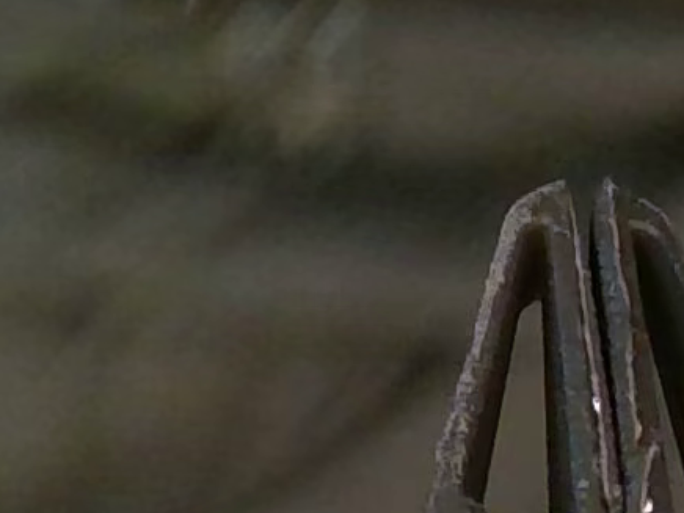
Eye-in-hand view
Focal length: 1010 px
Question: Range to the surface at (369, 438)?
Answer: I'd estimate 250 millimeters.

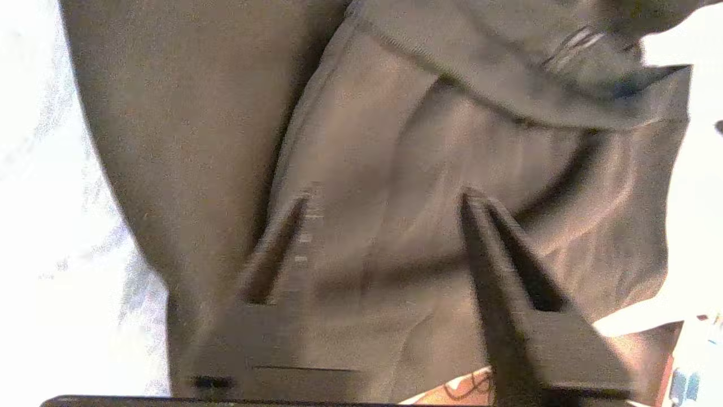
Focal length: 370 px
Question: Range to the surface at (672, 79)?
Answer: I'd estimate 369 millimeters.

